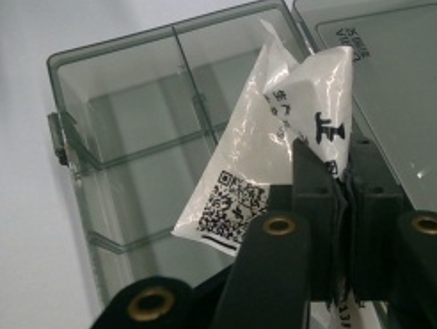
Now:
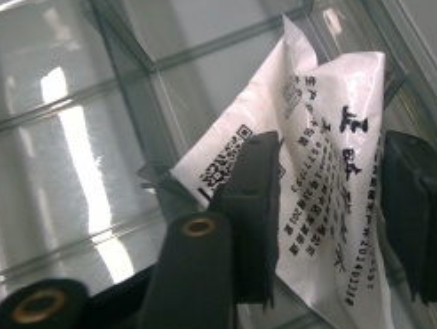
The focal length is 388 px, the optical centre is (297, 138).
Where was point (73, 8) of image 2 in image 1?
[162, 91]
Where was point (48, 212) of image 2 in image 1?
[149, 211]
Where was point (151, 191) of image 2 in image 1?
hidden
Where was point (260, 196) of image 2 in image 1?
on the gripper
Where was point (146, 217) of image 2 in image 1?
hidden
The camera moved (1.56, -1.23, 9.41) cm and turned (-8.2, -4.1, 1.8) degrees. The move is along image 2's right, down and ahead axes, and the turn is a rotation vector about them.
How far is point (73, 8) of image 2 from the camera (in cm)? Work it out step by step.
Same point in image 1: (162, 91)
Lens distortion: small
Without the rotation = (162, 91) rotated by (8.2, 4.1, -1.8) degrees = (187, 39)
Shift in x = 187 − 73 = 114 px
Pixels from centre = 187 − 297 = -110 px
Depth = (focal length × move right − pixels from centre × move ahead) / shift = (388 × 1.56 − (-110) × 9.41) / 114 = (605.28 − (-1035.1)) / 114 = 1640.38 / 114 = 14.4 cm
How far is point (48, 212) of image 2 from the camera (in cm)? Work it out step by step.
Same point in image 1: (149, 211)
Lens distortion: small
Without the rotation = (149, 211) rotated by (8.2, 4.1, -1.8) degrees = (184, 158)
Shift in x = 184 − 48 = 136 px
Pixels from centre = 184 − 297 = -113 px
Depth = (focal length × move right − pixels from centre × move ahead) / shift = (388 × 1.56 − (-113) × 9.41) / 136 = (605.28 − (-1063.33)) / 136 = 1668.61 / 136 = 12.3 cm
